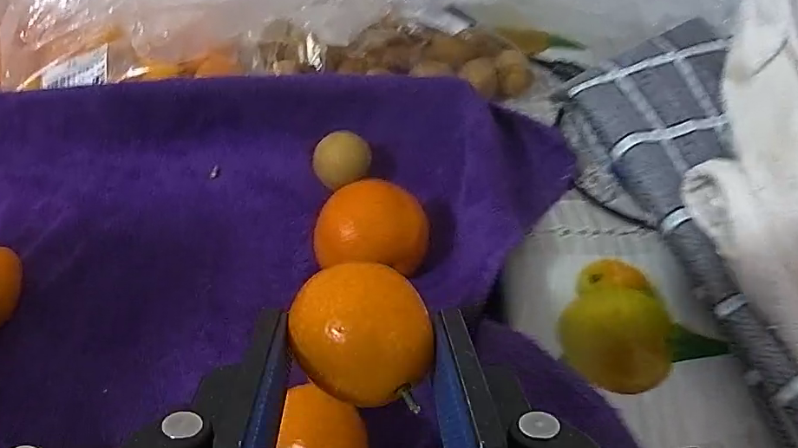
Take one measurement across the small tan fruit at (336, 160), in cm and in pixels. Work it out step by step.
True span ≈ 2.7 cm
Endpoints: (314, 172), (368, 145)
Span in the image = sqrt((368 - 314)^2 + (172 - 145)^2) = 60 px
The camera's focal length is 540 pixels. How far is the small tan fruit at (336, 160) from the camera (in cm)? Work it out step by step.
Depth = focal length * true span / span in the image = 540 * 2.7 / 60 = 24.3 cm
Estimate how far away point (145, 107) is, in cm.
27.0
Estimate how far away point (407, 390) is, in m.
0.107
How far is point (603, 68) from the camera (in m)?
0.251
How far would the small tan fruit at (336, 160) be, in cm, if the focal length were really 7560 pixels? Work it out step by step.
Depth = focal length * true span / span in the image = 7560 * 2.7 / 60 = 340.2 cm
